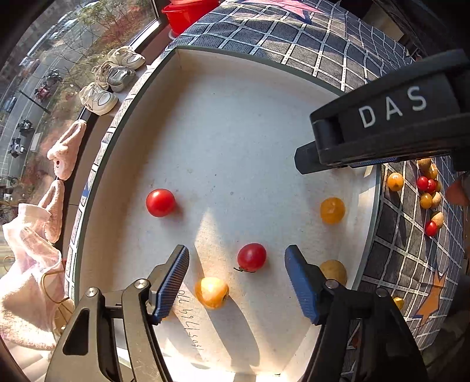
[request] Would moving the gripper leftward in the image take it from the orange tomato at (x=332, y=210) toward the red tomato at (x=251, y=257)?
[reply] yes
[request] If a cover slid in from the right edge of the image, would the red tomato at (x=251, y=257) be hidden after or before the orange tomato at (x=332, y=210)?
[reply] after
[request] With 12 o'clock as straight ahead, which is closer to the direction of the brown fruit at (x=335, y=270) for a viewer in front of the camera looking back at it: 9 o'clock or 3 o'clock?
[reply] 9 o'clock
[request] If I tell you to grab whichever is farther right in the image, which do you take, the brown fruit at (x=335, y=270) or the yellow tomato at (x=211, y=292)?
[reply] the brown fruit
